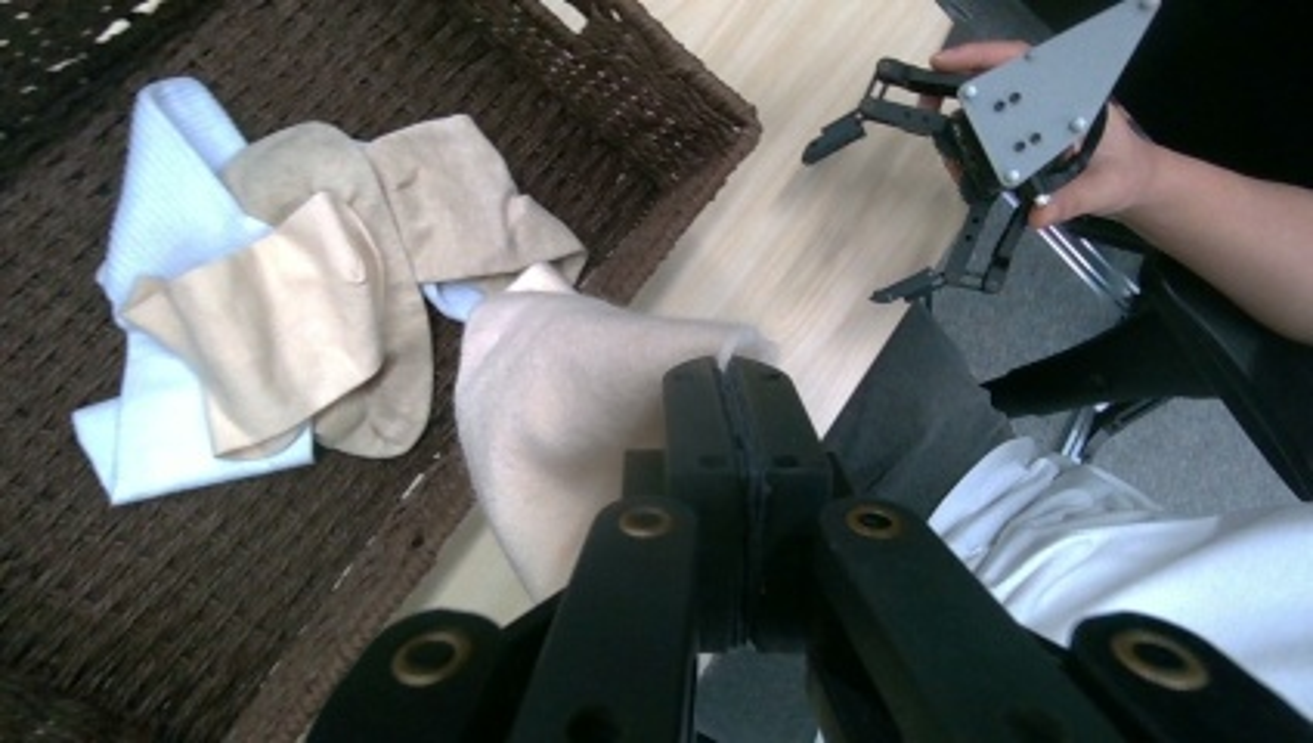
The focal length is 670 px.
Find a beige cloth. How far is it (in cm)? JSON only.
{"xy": [298, 345], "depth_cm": 31.1}
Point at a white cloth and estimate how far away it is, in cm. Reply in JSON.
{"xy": [1079, 552], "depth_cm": 45.4}
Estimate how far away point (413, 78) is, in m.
0.365
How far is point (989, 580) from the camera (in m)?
0.466
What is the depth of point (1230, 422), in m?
1.623
